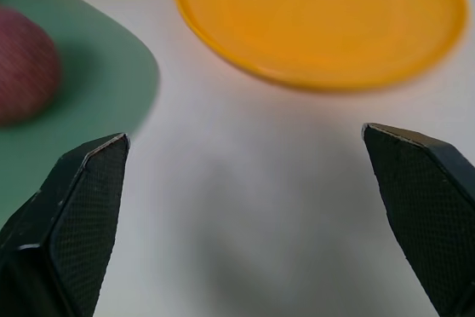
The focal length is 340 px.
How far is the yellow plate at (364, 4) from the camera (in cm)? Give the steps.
Real span ≈ 20.6 cm
Opposite edges: (177, 4), (467, 4)
Apparent span = 467 - 177 = 290 px
Depth = focal length × real span / apparent span = 340 × 20.6 / 290 = 24.2 cm
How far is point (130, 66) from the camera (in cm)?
21.7
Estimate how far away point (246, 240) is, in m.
0.15
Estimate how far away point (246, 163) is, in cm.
17.8
